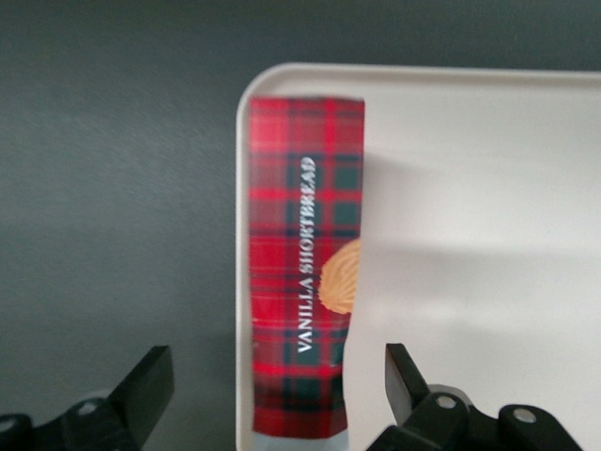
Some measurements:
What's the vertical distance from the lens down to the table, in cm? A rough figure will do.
23 centimetres
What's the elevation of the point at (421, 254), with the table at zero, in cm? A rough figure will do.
0 centimetres
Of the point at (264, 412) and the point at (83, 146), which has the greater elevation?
the point at (264, 412)
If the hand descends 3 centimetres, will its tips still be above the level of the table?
yes
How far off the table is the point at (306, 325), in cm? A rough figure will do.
11 centimetres
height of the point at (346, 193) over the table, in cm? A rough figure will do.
11 centimetres
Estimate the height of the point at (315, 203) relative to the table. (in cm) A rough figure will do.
11 centimetres
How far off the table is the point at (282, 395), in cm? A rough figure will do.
11 centimetres
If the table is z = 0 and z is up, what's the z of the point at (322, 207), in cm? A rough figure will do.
11 centimetres
